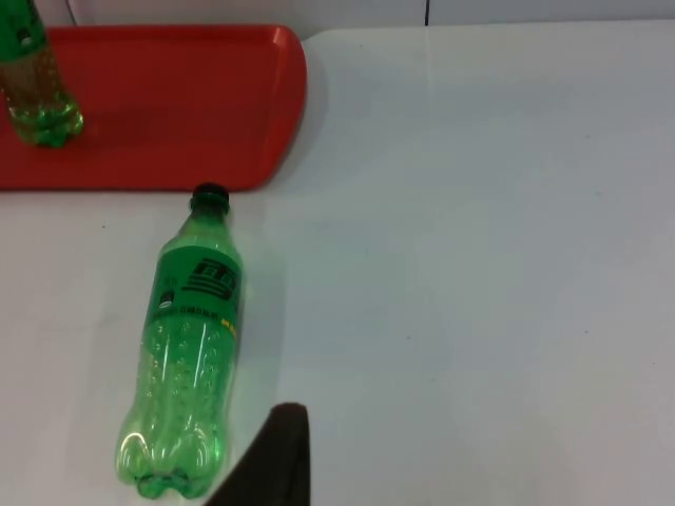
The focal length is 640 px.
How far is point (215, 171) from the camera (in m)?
0.585
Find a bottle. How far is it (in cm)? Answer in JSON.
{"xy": [172, 434], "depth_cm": 37.9}
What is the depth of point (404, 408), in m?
0.433
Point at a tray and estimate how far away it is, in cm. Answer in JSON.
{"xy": [188, 105], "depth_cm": 64.8}
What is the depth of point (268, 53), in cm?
70.4
